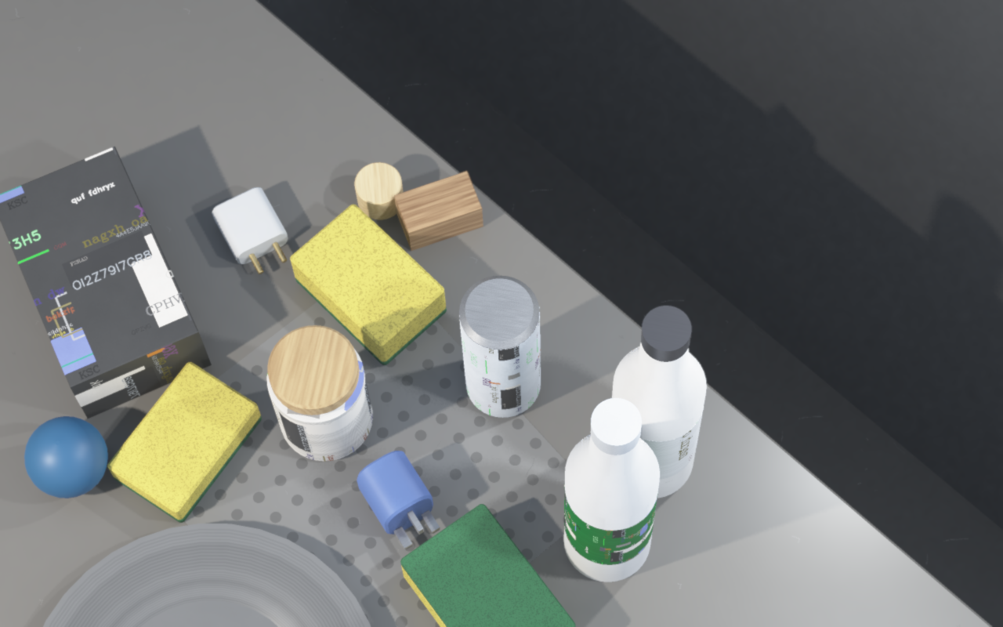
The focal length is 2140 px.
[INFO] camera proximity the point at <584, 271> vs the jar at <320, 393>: The jar at <320, 393>
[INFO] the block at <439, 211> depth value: 1.6 m
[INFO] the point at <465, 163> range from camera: 2.4 m
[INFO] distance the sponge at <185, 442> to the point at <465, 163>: 0.9 m
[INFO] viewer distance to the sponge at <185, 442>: 1.5 m
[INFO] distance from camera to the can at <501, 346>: 1.4 m
